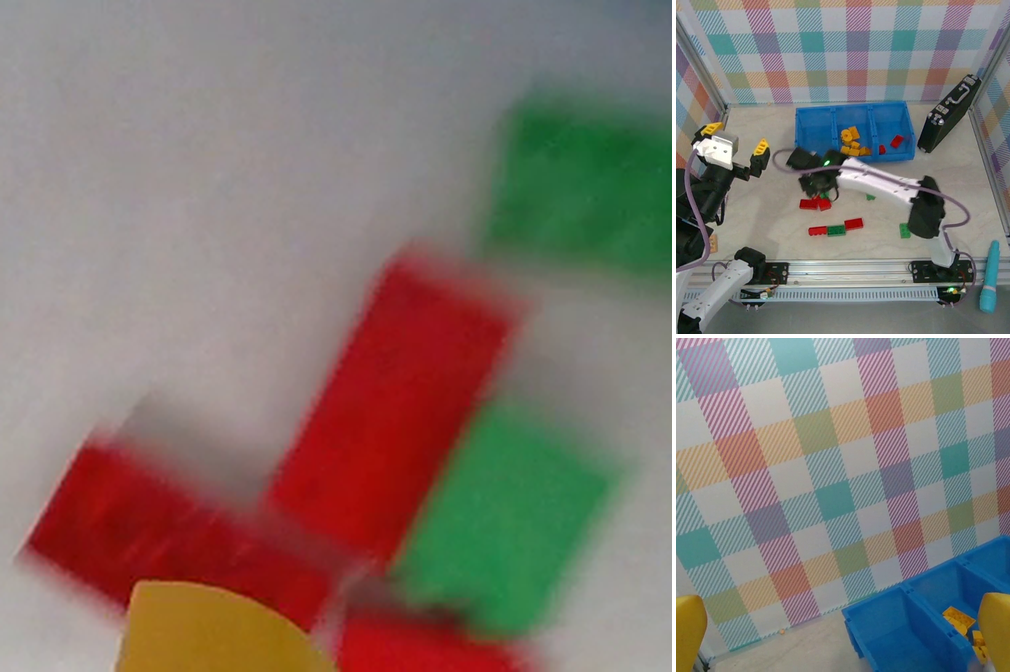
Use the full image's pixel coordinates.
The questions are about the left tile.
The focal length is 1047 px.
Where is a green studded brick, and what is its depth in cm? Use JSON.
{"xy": [508, 519], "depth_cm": 21.0}
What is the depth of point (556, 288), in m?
0.235
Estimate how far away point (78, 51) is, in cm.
24.5
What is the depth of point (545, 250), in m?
0.221
